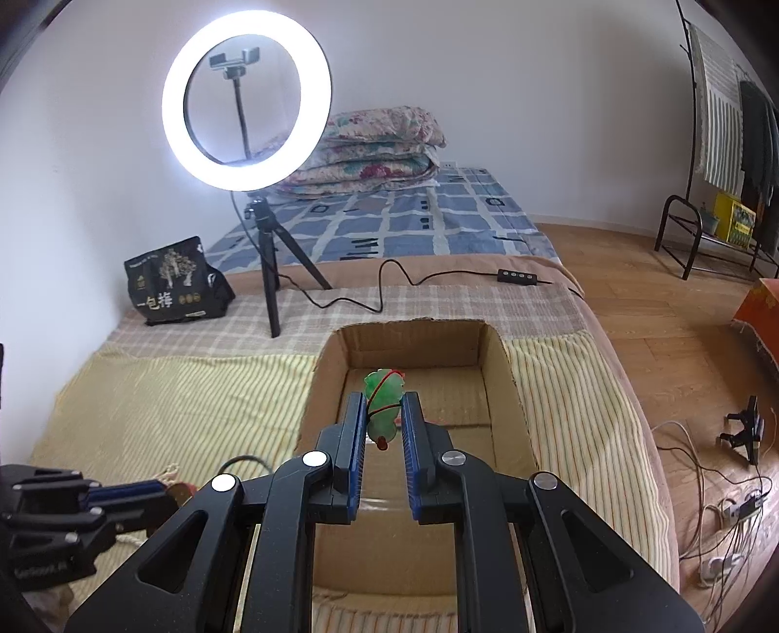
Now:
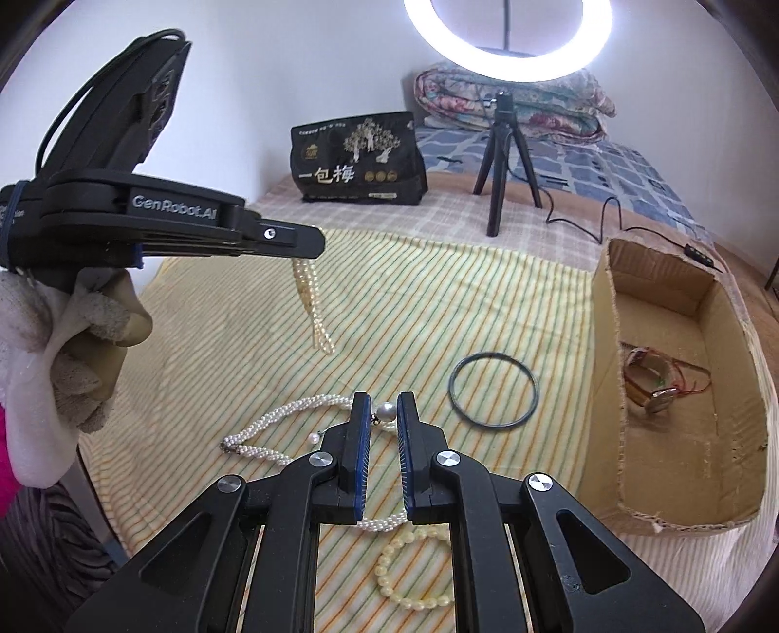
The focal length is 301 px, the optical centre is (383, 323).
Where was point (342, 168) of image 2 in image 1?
[163, 295]
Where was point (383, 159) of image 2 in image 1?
[188, 283]
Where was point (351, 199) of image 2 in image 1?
[176, 320]
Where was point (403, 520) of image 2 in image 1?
hidden
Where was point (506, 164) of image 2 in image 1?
[271, 269]
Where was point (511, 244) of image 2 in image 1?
[281, 345]
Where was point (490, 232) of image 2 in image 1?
[272, 334]
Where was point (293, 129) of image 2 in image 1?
[126, 263]
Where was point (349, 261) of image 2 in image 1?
[165, 388]
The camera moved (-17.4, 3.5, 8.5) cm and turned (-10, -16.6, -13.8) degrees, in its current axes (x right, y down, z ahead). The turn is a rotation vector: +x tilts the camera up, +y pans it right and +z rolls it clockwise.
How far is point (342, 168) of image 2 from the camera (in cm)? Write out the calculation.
Match in image 1: (163, 295)
Lens distortion: too large to triangulate
Estimated depth ≈ 44.9 cm
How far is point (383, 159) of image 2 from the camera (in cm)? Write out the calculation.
Match in image 1: (188, 283)
Lens distortion: too large to triangulate
Estimated depth ≈ 41.8 cm
